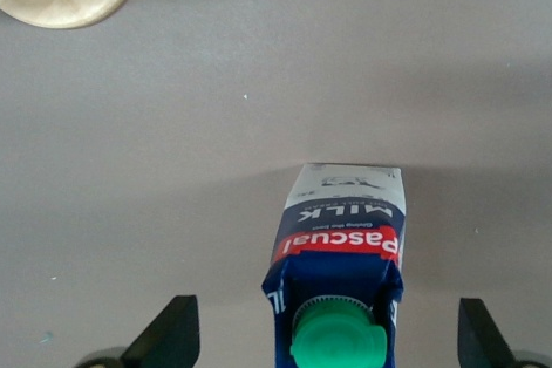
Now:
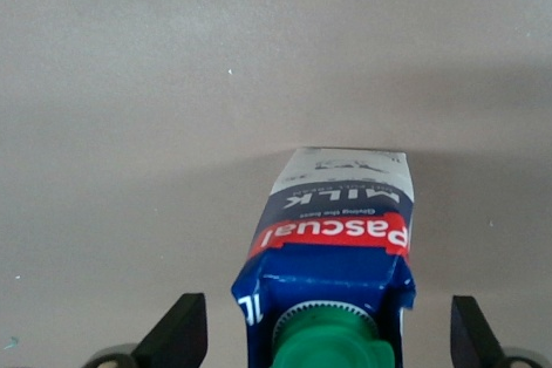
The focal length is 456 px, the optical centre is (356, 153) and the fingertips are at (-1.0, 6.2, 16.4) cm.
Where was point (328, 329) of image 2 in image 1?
[336, 317]
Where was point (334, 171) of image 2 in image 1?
[338, 188]
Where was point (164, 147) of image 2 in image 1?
[186, 162]
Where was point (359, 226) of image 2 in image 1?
[359, 237]
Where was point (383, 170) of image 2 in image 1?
[380, 186]
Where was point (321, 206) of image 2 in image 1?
[329, 220]
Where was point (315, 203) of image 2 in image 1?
[324, 217]
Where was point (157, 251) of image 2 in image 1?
[179, 255]
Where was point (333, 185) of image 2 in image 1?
[338, 201]
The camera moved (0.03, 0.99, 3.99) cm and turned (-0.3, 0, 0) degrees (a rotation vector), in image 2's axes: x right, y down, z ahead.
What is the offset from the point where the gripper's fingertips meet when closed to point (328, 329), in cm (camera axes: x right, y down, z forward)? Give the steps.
Match in image 1: (336, 317)
Lens distortion: small
With the camera's turn undone = (336, 317) rotated by (0.3, 0, 0) degrees = (336, 314)
Disparity in y = 314 - 329 = -15 px
Pixels from centre = 314 - 153 = 161 px
Depth = (focal length × move down - pixels from centre × move ahead) / disparity = (456 × 0.99 - 161 × 3.99) / (-15) = (451.44 - 642.39) / (-15) = -190.95 / (-15) = 12.7 cm
Right of the camera = (x - centre x) × depth / focal length = (328 - 356) × 12.7 / 456 = -0.8 cm
Down from the camera = (y - centre y) × depth / focal length = (329 - 153) × 12.7 / 456 = 4.9 cm
From the fingertips = (right, down, depth) - fingertips = (-0.8, 4.9, 12.7) - (-1.0, 6.2, 16.4) = (0.2, -1.3, -3.7) cm
Would the fingertips close on that exact spot? maybe
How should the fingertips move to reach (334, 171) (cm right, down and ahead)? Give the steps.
Match in image 1: (338, 188)
Lens distortion: small
With the camera's turn undone = (338, 188) rotated by (0.3, 0, 0) degrees = (338, 186)
Disparity in y = 186 - 171 = 15 px
Pixels from centre = 186 - 153 = 33 px
Depth = (focal length × move down - pixels from centre × move ahead) / disparity = (456 × 0.99 - 33 × 3.99) / 15 = (451.44 - 131.67) / 15 = 319.77 / 15 = 21.3 cm
Right of the camera = (x - centre x) × depth / focal length = (334 - 356) × 21.3 / 456 = -1.0 cm
Down from the camera = (y - centre y) × depth / focal length = (171 - 153) × 21.3 / 456 = 0.8 cm
From the fingertips = (right, down, depth) - fingertips = (-1.0, 0.8, 21.3) - (-1.0, 6.2, 16.4) = (0.0, -5.4, 4.9) cm
Would the fingertips close on that exact spot? no
